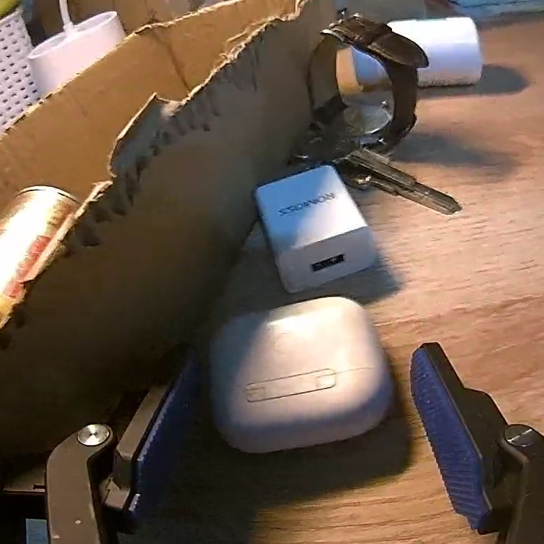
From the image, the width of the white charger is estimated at three centimetres.
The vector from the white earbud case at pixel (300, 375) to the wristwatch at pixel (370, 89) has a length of twenty centimetres.
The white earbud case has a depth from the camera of eleven centimetres.
